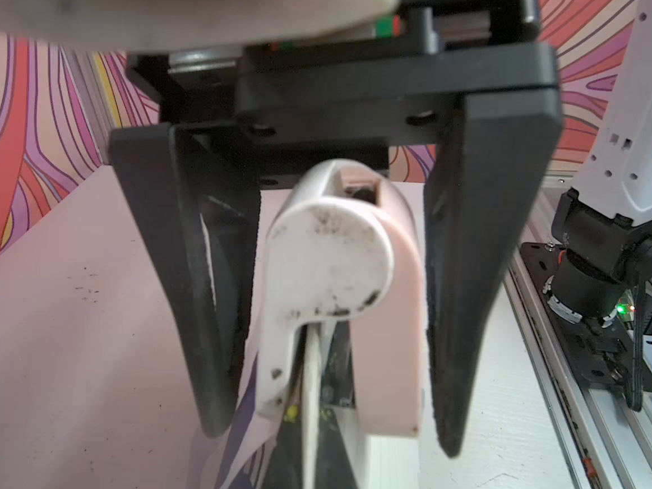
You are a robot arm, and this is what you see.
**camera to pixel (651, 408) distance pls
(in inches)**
The camera's distance to pixel (651, 408) comes out to 15.0 inches.

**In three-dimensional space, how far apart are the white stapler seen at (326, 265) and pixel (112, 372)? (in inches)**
Pixel (112, 372) lies at a distance from the white stapler seen at (326, 265) of about 15.9 inches.

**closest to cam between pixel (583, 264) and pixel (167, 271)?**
Pixel (583, 264) and pixel (167, 271) differ in depth, and the closer of them is pixel (167, 271).

